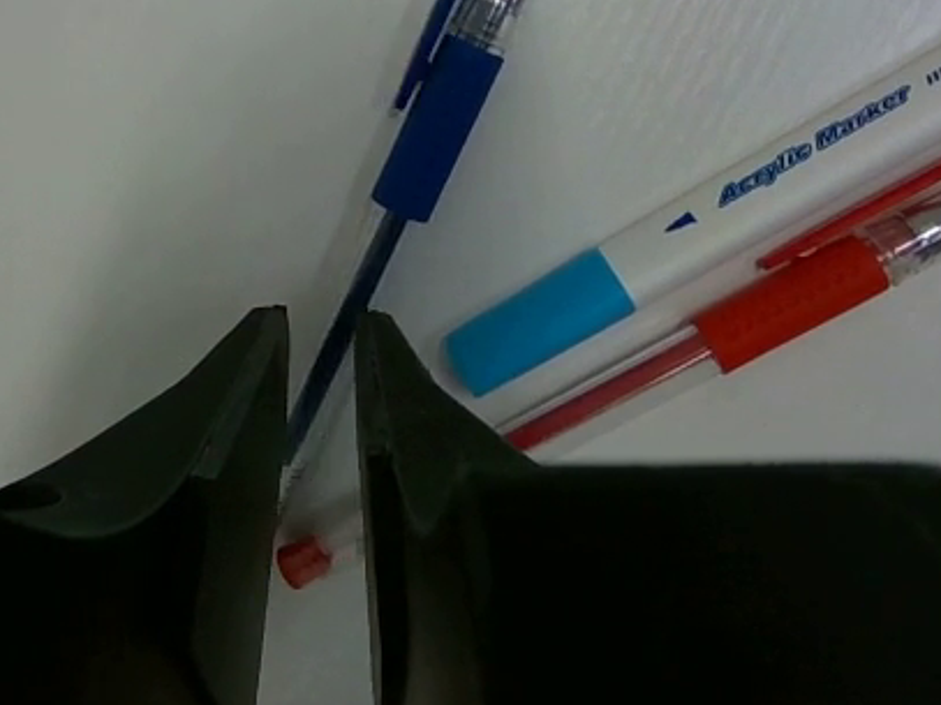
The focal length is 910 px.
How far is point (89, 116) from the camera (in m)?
0.153
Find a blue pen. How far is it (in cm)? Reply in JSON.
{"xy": [452, 82], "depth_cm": 14.3}
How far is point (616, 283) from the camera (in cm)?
14.7
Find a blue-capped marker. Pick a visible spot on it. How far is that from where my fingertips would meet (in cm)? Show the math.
Where the fingertips would meet: pixel (314, 333), depth ≈ 14.9 cm
Blue-capped marker: pixel (544, 320), depth ≈ 14.9 cm
Ahead = object depth − fingertip depth = 14.9 − 14.9 = 0.0 cm
Right of the fingertips ≈ 3.8 cm
Down from the fingertips ≈ -0.2 cm
Distance = √(ahead² + right² + down²) = √(0.0² + 3.8² + (-0.2)²) = 3.8 cm
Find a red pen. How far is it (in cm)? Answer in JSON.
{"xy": [787, 301], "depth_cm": 14.7}
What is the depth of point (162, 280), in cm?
15.8
